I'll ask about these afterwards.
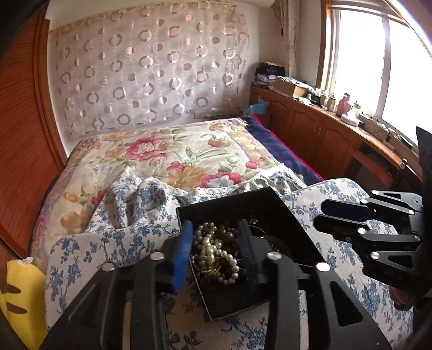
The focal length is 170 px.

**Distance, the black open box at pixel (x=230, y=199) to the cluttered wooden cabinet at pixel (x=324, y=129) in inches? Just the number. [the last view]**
53.5

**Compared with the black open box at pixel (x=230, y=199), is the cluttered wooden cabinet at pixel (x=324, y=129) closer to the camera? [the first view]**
no

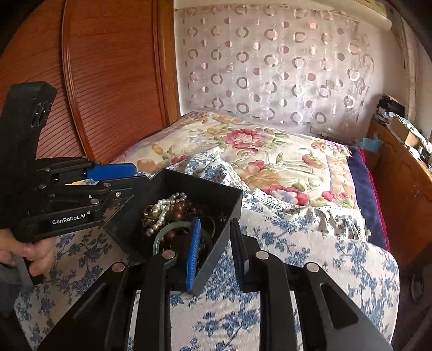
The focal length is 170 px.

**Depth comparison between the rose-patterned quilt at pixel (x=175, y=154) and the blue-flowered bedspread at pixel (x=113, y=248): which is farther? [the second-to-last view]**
rose-patterned quilt

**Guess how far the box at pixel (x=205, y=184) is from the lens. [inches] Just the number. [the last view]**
8.5

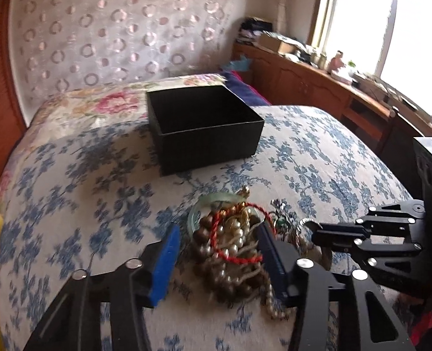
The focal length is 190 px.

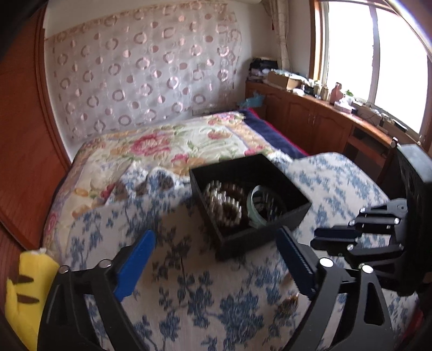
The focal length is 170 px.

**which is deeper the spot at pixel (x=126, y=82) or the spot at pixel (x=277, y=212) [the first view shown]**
spot at pixel (x=126, y=82)

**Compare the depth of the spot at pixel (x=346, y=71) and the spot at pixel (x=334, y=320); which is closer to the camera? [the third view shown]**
spot at pixel (x=334, y=320)

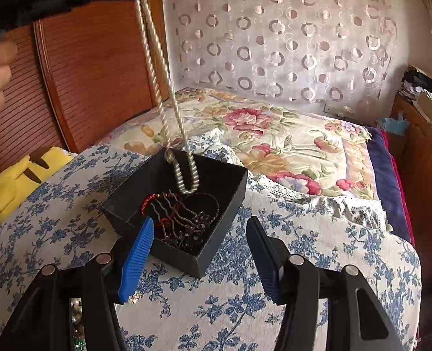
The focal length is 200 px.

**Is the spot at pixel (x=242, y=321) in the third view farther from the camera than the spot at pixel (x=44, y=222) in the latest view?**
no

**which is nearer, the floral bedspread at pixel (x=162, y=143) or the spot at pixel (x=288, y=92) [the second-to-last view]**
floral bedspread at pixel (x=162, y=143)

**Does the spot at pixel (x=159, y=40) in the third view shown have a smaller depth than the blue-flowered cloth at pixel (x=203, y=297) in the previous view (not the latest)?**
no

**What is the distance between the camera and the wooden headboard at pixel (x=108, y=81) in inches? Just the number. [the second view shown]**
26.8

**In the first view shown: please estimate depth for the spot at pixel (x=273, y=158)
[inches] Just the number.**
35.8

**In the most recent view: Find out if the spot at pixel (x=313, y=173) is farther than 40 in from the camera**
no

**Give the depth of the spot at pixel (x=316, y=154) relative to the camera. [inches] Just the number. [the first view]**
49.9

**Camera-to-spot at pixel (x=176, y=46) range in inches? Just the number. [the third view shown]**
65.1

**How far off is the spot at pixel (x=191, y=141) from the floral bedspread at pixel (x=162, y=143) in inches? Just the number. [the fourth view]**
7.5

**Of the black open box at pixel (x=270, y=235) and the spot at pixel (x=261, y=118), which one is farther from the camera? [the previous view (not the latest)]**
spot at pixel (x=261, y=118)

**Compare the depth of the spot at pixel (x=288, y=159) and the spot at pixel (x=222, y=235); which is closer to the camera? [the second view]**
spot at pixel (x=222, y=235)

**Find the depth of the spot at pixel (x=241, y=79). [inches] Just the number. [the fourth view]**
72.8

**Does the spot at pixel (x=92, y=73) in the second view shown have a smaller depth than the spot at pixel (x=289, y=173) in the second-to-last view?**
no

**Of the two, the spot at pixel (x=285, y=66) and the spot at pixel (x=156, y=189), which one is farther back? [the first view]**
spot at pixel (x=285, y=66)

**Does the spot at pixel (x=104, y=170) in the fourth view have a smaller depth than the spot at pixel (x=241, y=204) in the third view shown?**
no

